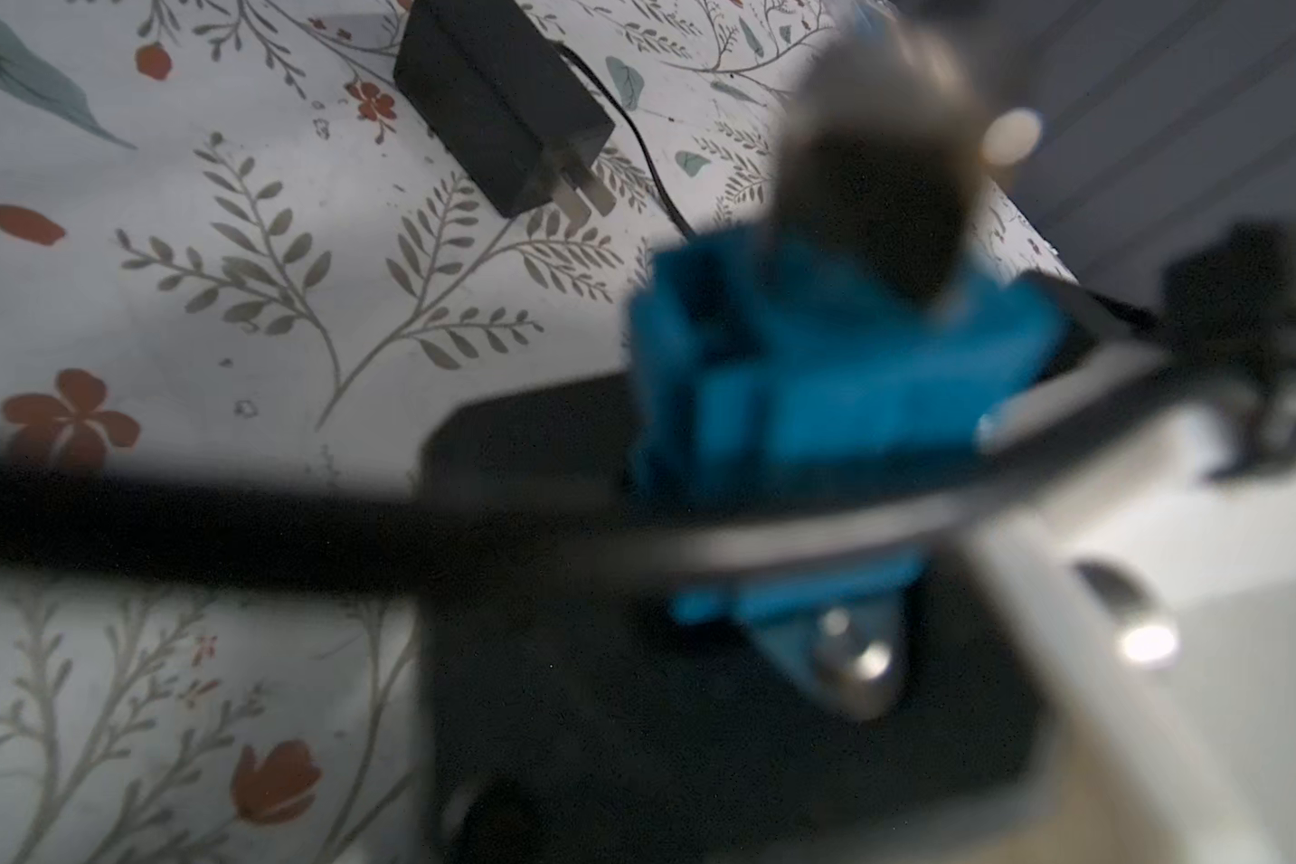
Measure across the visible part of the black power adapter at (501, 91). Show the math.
Physical span ≈ 4.2 cm
Opposite edges: (440, 141), (559, 44)
Span in pixels = √((559 - 440)² + (141 - 44)²) = 154 px
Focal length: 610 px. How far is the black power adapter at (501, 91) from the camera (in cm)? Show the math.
Depth = focal length × physical span / span in pixels = 610 × 4.2 / 154 = 16.6 cm
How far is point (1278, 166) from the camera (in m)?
0.445
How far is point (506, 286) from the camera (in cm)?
15.9
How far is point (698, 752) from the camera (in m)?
0.030
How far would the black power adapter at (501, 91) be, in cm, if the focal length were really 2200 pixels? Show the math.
Depth = focal length × physical span / span in pixels = 2200 × 4.2 / 154 = 60.0 cm
